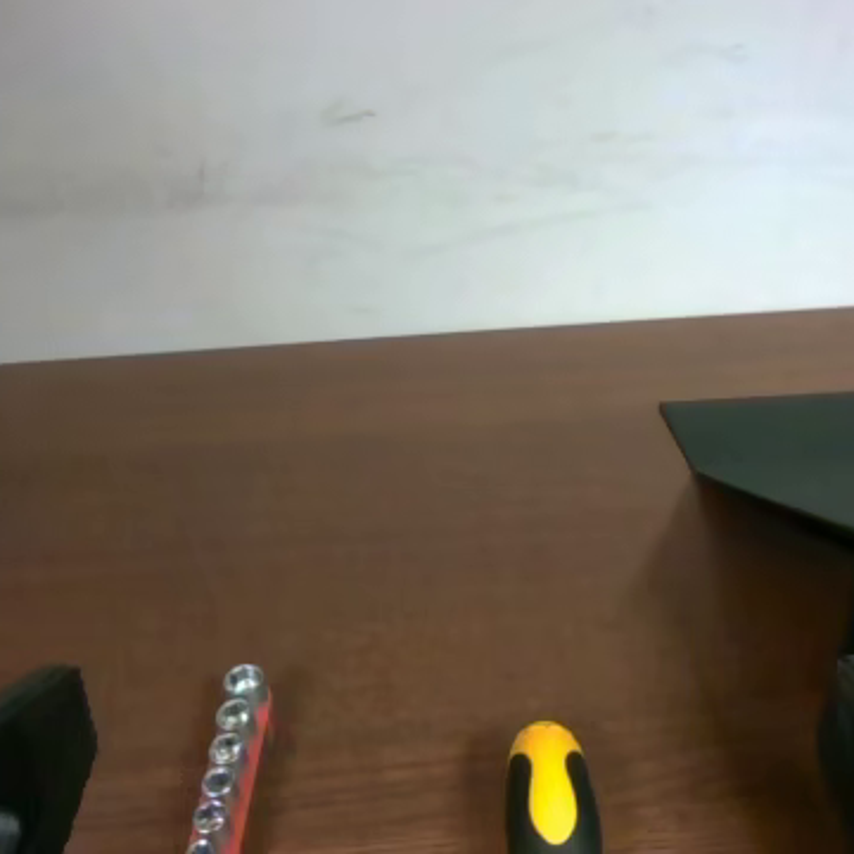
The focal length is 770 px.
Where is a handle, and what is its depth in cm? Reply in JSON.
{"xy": [549, 795], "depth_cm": 23.4}
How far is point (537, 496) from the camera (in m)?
0.42
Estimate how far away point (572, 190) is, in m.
0.56
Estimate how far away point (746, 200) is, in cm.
57.8
